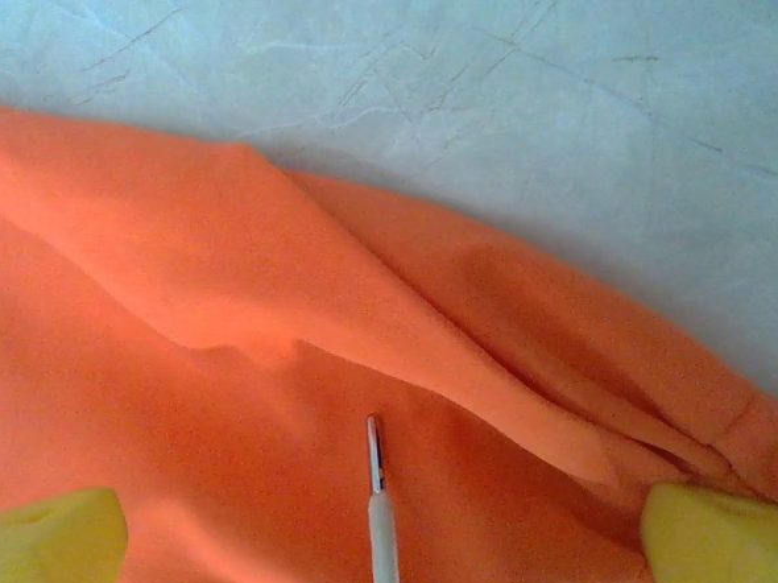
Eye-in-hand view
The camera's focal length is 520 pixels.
<question>Determine whether the gripper is lined up with the white drawstring at 379,528 to a tolerance of 3.2 cm. Answer in JSON.</question>
<answer>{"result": true}</answer>
<question>Does the TCP fall short of the white drawstring at 379,528 after 2 cm along its heading? Answer in JSON.</question>
<answer>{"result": false}</answer>
